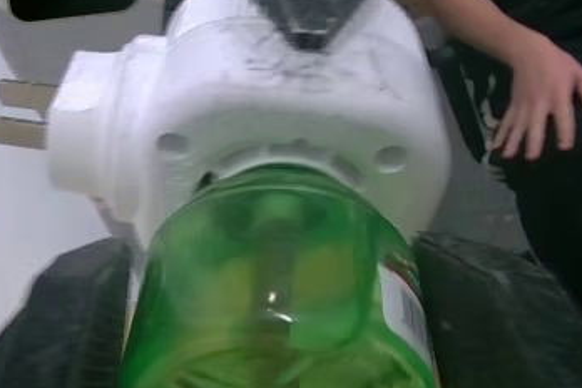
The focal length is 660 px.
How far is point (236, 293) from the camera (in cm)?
7.9
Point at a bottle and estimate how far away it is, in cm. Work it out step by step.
Position in the image: (280, 331)
Edge pixels: (131, 325), (425, 325)
Span in the image = 425 − 131 = 294 px
True span ≈ 3.6 cm
Distance = focal length × true span / span in the image = 660 × 3.6 / 294 = 8.1 cm
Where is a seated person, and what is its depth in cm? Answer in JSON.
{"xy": [554, 69], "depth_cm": 85.4}
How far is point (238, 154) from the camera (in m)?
0.101
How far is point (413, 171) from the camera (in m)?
0.102
